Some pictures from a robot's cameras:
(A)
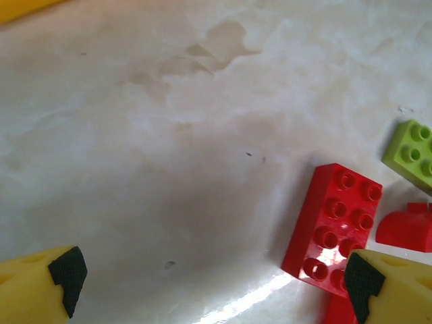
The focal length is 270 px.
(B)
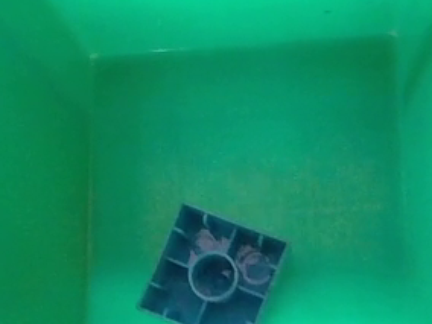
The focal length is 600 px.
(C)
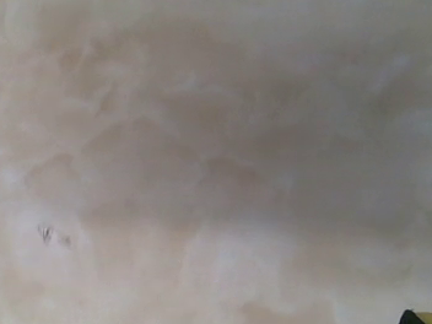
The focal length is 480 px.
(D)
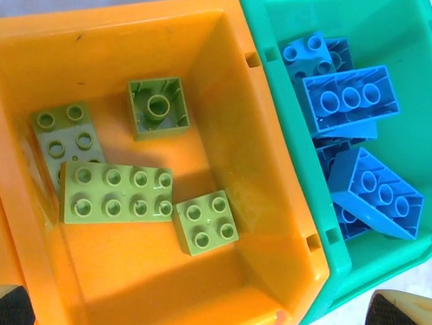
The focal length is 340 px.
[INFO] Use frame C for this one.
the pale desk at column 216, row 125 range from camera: 0.17 m
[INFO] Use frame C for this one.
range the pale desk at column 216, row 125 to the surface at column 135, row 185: 0.04 m
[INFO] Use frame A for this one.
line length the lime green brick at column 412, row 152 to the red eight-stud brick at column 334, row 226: 0.08 m
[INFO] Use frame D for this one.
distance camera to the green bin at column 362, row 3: 0.20 m
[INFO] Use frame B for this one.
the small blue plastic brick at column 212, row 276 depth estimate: 0.17 m
